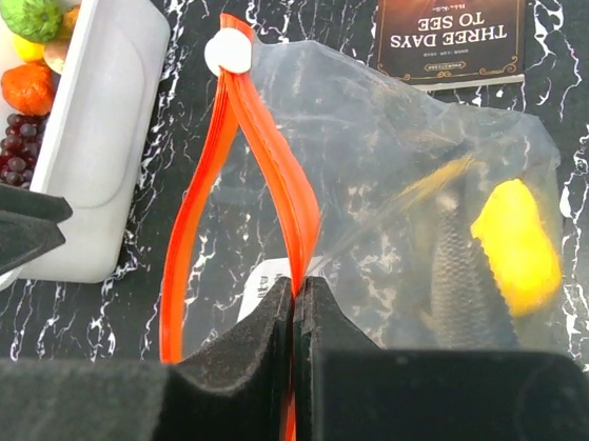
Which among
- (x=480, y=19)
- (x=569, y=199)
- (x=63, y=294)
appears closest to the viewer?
(x=569, y=199)

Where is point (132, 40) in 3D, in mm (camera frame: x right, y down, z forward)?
(-196, -218, 569)

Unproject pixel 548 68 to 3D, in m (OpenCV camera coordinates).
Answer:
(0.234, -0.140, 0.408)

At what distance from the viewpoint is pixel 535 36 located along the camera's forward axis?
1.379 ft

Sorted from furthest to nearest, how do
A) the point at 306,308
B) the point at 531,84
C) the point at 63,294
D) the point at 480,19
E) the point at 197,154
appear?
the point at 63,294 → the point at 197,154 → the point at 480,19 → the point at 531,84 → the point at 306,308

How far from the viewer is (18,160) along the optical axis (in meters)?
0.660

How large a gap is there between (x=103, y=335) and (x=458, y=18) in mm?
540

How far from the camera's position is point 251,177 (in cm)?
52.9

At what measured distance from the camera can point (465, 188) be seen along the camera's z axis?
0.414 m

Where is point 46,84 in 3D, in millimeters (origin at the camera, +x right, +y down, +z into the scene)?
(-357, -196, 685)

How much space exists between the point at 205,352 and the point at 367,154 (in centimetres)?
40.4

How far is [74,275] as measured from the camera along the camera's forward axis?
1.760 ft

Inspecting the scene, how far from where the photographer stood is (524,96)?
0.412m

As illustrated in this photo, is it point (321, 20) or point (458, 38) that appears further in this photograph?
point (321, 20)

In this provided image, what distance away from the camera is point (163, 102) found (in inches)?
24.71

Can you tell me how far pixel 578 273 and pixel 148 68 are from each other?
1.793 feet

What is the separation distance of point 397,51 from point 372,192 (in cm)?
14.8

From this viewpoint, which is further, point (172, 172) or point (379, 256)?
point (172, 172)

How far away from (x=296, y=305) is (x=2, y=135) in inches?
29.38

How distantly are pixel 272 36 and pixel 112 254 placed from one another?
332 mm

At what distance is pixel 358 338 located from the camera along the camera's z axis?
0.305ft

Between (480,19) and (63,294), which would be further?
(63,294)

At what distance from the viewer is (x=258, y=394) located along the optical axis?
0.072 metres
